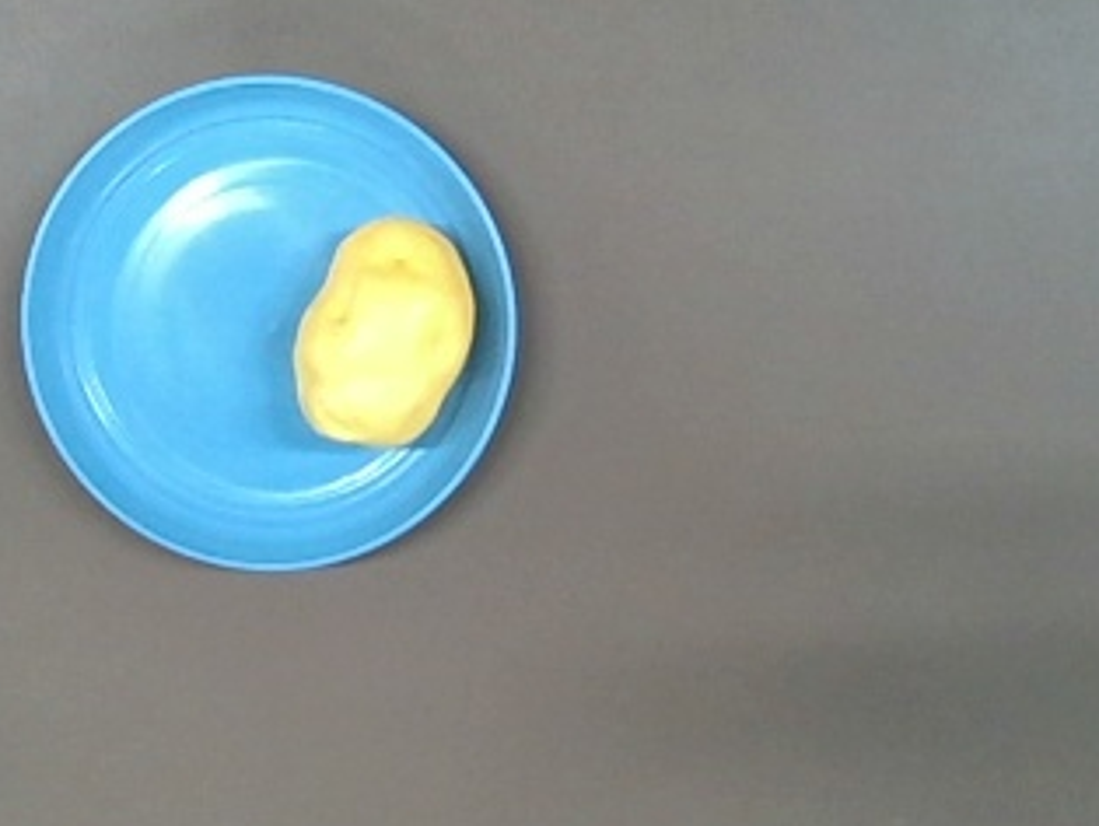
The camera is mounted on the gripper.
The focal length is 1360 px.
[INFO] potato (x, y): (386, 323)
